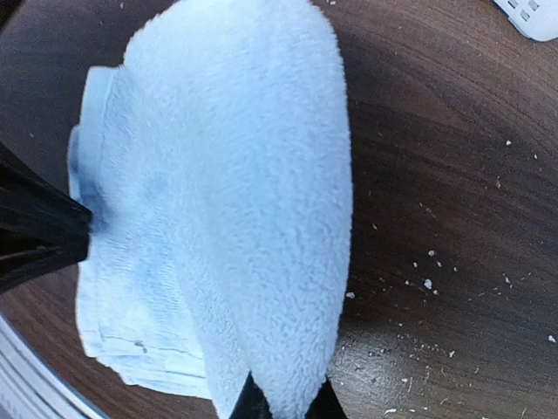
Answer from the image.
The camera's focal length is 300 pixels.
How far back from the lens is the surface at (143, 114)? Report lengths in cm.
11.8

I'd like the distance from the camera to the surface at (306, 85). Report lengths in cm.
7.8

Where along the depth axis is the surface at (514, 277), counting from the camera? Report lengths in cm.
12.5

